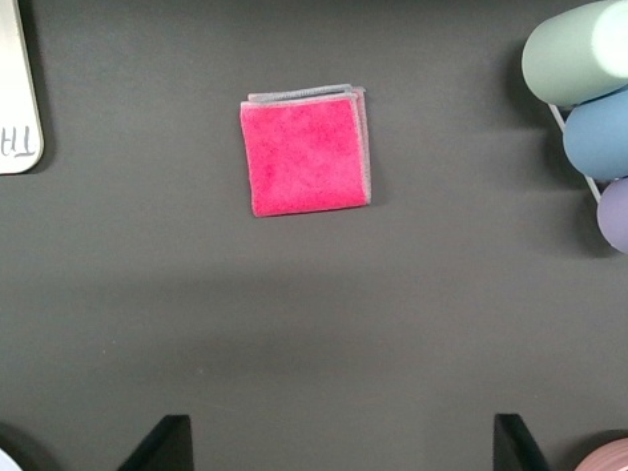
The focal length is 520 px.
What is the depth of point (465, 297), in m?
0.559
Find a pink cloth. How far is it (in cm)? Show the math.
Location: (305, 143)
Endpoints: (247, 157), (368, 144)
Size in pixels = √((368 - 247)² + (157 - 144)²) = 122 px
Real size ≈ 12.2 cm
Depth = focal length · real size / size in pixels = 520 · 12.2 / 122 = 52.0 cm
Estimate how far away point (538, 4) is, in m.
0.496
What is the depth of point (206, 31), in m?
0.511
